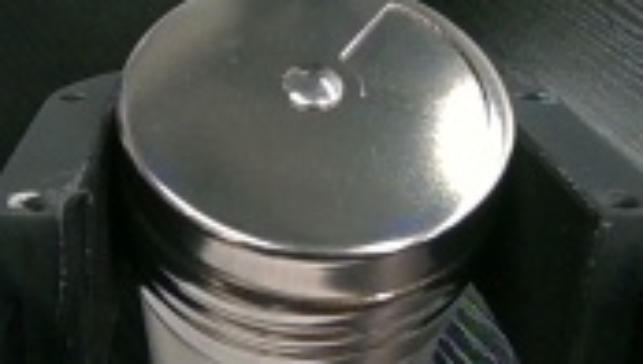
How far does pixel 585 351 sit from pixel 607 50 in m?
0.15

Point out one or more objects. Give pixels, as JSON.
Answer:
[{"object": "steel canister", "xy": [310, 221]}]

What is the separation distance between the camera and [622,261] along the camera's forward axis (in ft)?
0.24

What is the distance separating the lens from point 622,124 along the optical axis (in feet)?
0.65

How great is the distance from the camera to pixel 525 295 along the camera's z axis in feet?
0.28

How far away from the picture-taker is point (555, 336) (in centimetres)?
8.1

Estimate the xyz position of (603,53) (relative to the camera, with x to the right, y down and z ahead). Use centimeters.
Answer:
(7.1, -3.3, 21.3)

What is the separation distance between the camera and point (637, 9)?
0.740ft

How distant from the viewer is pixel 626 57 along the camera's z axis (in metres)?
0.21

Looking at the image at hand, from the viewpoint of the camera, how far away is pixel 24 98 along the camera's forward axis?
0.19 m

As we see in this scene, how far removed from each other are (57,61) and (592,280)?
0.507 ft

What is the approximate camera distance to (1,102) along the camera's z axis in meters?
0.18

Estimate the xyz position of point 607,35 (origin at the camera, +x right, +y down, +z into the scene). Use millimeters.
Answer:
(74, -39, 218)
